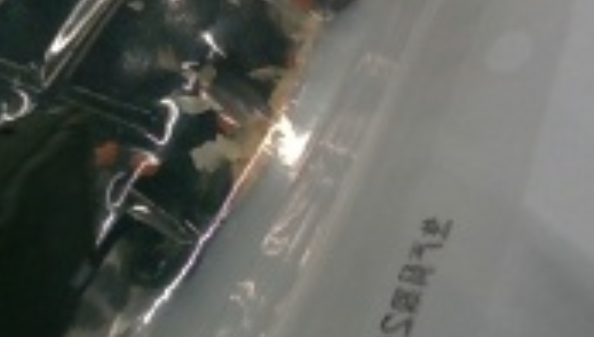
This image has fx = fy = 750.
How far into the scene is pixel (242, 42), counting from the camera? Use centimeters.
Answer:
Close to 13.8 centimeters.
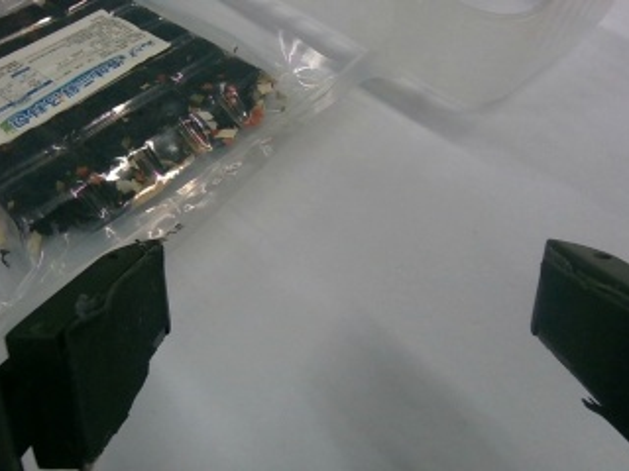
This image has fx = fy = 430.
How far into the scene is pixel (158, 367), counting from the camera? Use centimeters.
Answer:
Close to 14.4 centimeters.
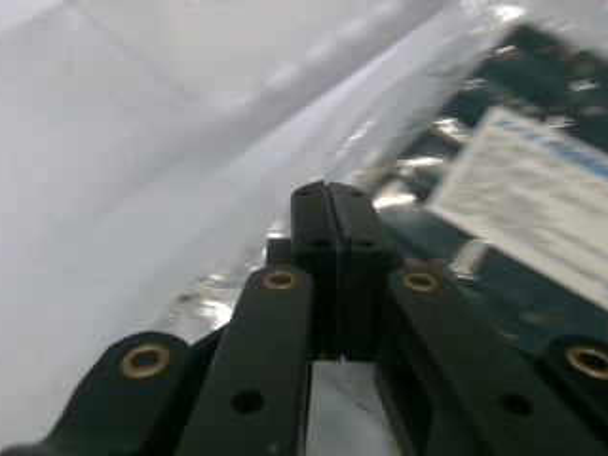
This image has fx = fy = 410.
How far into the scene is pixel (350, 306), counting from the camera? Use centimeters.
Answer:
Close to 8.7 centimeters.
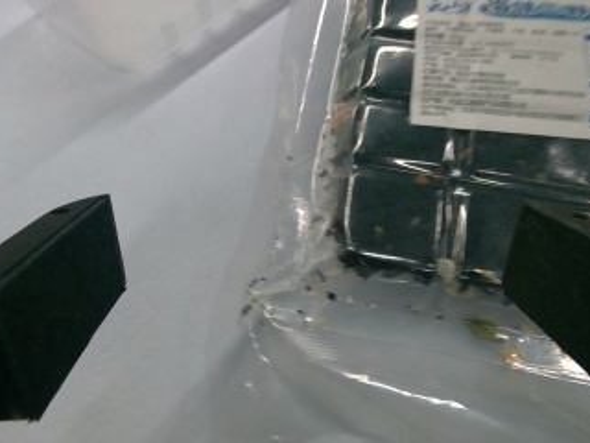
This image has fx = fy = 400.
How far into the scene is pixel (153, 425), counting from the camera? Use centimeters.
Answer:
Close to 12.5 centimeters.
